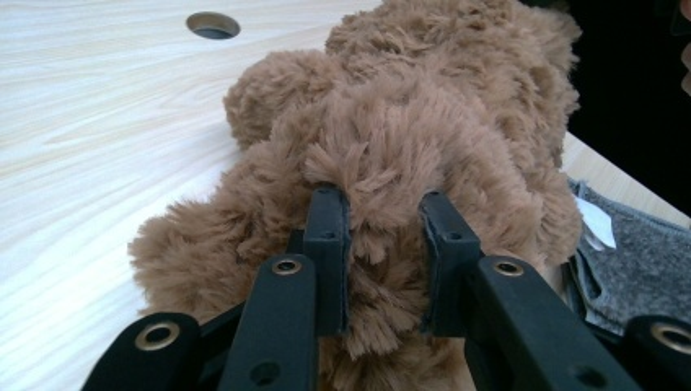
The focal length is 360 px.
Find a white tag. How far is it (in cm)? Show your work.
Location: (598, 232)
Edges: (591, 204), (602, 248)
Size in the image = sqrt((602 - 591)**2 + (248 - 204)**2) = 45 px
Real size ~ 3.7 cm
Depth = focal length * real size / size in the image = 360 * 3.7 / 45 = 29.6 cm
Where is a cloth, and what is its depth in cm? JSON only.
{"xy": [626, 281], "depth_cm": 25.9}
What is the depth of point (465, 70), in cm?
16.9
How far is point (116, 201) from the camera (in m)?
0.210
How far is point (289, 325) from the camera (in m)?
0.056
